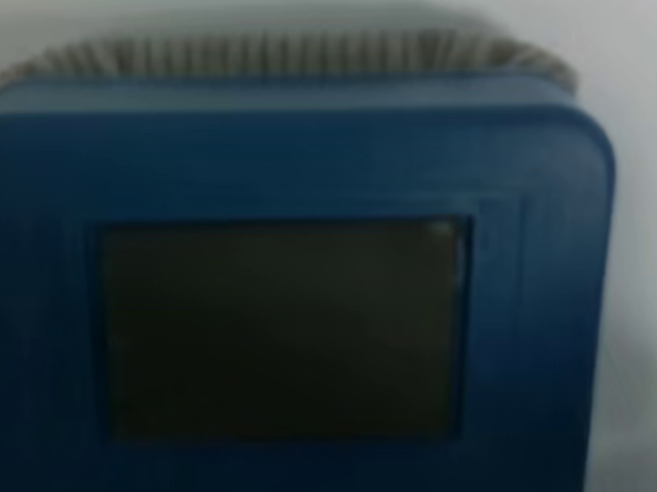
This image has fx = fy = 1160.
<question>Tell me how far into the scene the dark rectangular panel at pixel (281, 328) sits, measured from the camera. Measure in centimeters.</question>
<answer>10.3 cm.</answer>
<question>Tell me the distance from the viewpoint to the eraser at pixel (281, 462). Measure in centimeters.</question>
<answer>Close to 10.7 cm.</answer>
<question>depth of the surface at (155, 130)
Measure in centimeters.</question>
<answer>9.8 cm or so.</answer>
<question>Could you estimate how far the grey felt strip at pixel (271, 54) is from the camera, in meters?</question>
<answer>Depth: 0.119 m.</answer>
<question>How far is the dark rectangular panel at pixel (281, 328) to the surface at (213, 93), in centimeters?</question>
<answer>~2.2 cm</answer>
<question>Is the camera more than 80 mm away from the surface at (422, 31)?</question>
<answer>yep</answer>
